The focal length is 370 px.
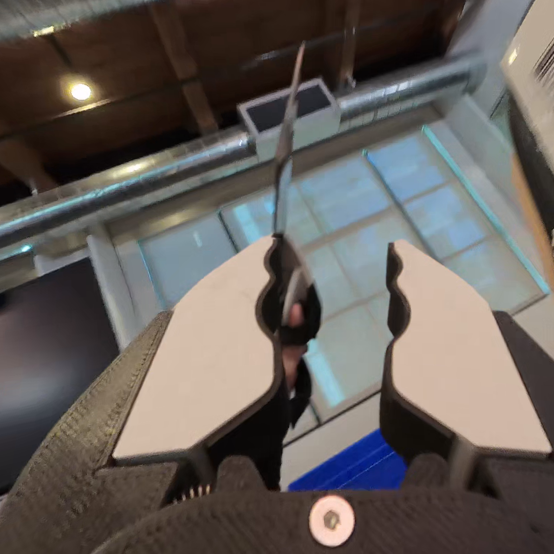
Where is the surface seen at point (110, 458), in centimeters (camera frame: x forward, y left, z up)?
(6.8, 2.6, -2.9)

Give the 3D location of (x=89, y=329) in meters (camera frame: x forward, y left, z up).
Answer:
(1.597, 0.693, -0.196)

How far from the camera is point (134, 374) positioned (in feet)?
0.273

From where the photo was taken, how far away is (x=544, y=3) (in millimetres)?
317

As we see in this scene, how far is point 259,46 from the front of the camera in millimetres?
2883

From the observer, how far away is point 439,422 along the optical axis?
0.210 feet

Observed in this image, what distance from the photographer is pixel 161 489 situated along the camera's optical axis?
6.3 centimetres

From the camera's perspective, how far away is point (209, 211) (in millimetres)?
3463

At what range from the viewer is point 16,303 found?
5.434 feet

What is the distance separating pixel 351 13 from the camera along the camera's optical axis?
2545mm

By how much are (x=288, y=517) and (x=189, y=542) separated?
1.3cm

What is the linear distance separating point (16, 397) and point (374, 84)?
2932 mm

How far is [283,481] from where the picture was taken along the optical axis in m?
2.699

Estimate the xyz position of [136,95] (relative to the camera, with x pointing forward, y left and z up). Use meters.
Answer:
(2.417, 0.823, 1.121)
